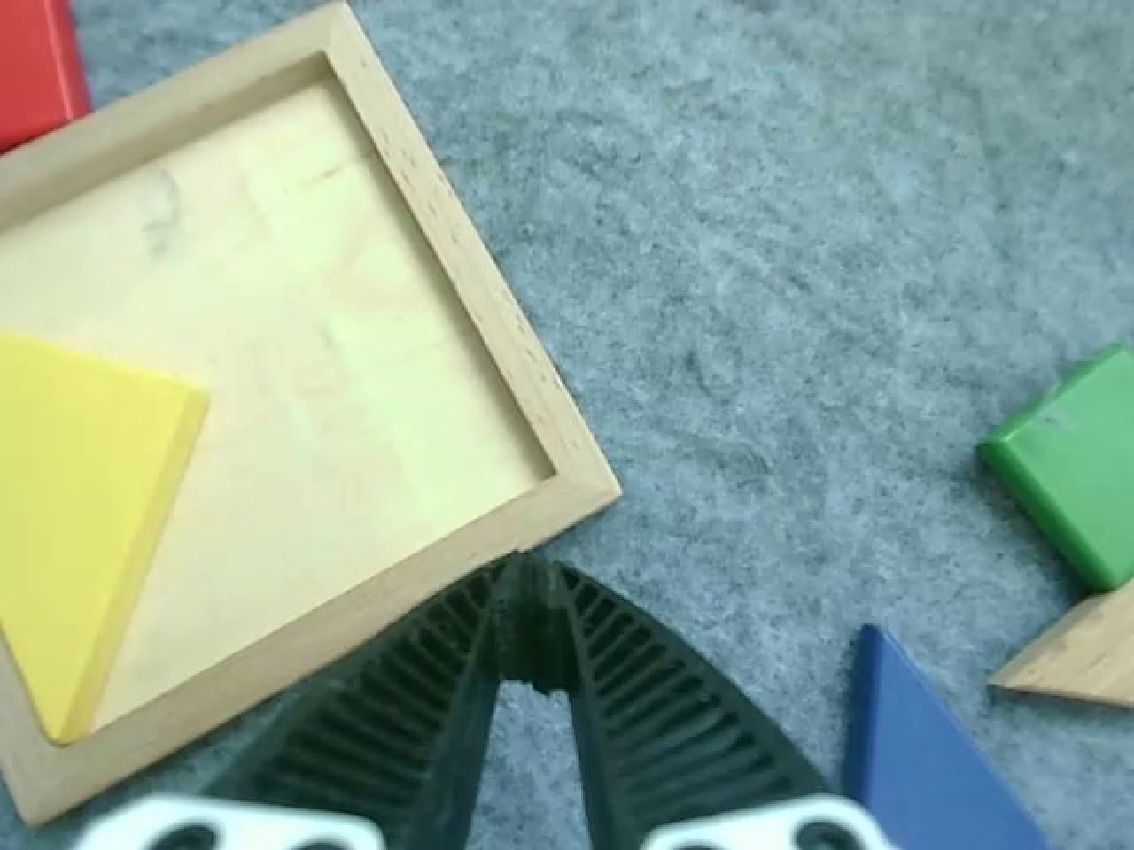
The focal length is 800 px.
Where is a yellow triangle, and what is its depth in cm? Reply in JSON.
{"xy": [96, 434], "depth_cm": 15.1}
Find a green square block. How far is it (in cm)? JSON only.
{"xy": [1060, 452], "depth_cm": 15.5}
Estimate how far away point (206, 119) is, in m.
0.168
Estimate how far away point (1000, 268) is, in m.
0.173
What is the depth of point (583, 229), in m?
0.172
